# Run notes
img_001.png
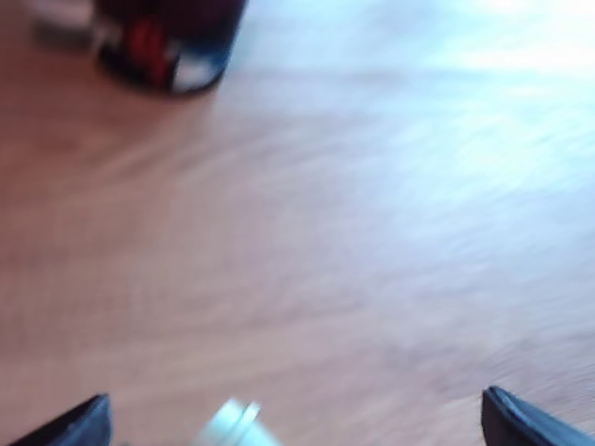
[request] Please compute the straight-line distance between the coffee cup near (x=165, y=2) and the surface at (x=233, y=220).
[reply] 8.8 centimeters
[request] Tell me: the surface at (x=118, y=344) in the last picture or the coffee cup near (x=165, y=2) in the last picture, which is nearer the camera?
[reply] the surface at (x=118, y=344) in the last picture
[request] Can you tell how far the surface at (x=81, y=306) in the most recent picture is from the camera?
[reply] 19.7 centimeters
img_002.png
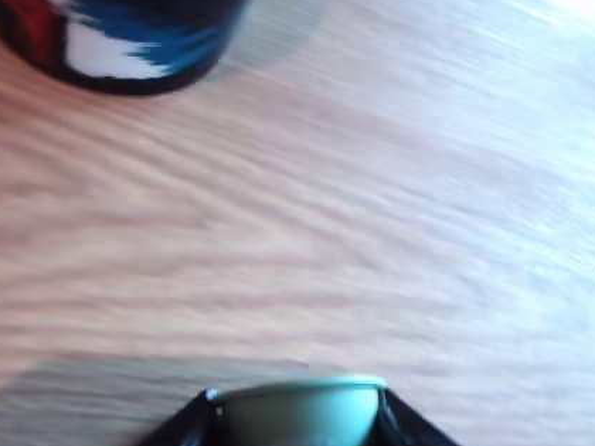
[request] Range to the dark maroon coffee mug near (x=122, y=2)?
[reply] 13.7 centimeters
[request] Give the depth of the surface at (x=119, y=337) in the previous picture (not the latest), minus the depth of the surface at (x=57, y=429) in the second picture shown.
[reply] 7.8 centimeters
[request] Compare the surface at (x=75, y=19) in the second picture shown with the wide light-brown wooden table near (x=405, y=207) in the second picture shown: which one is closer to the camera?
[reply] the surface at (x=75, y=19) in the second picture shown
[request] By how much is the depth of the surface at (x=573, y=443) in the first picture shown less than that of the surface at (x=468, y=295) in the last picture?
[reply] 6.8 centimeters
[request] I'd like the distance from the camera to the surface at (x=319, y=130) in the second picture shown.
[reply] 18.2 centimeters
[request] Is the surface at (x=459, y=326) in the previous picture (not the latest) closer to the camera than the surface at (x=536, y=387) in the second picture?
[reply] nope
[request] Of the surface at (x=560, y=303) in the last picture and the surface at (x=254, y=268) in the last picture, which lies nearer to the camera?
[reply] the surface at (x=254, y=268) in the last picture
